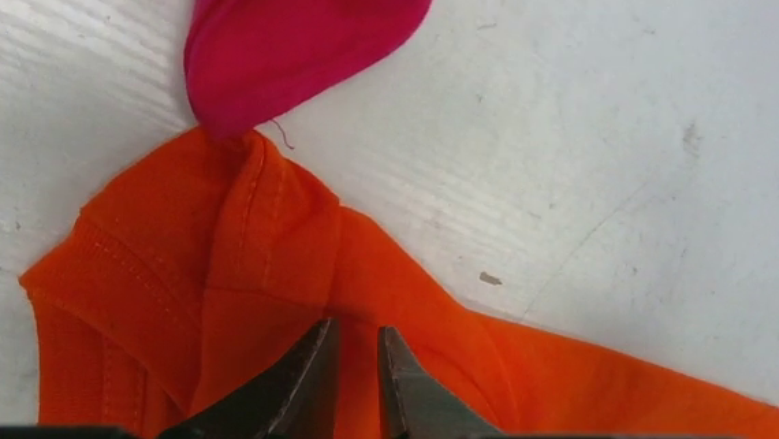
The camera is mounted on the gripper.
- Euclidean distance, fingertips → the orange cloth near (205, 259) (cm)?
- Approximately 4.7 cm
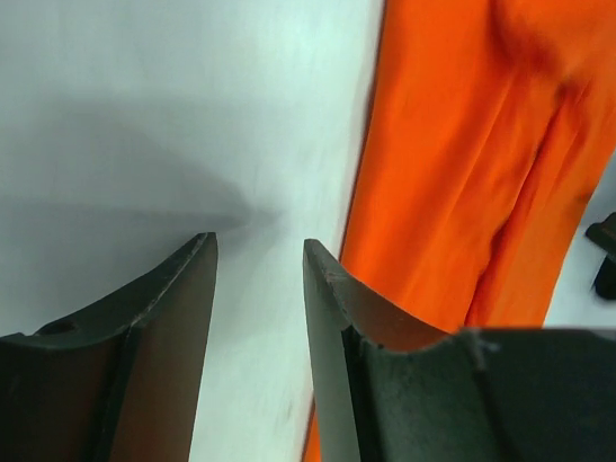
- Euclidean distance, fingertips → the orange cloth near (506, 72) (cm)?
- Approximately 14.3 cm
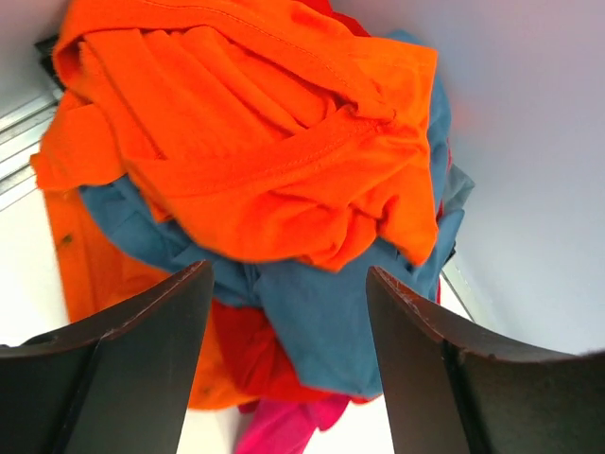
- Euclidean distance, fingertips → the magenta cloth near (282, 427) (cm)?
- Approximately 19.5 cm
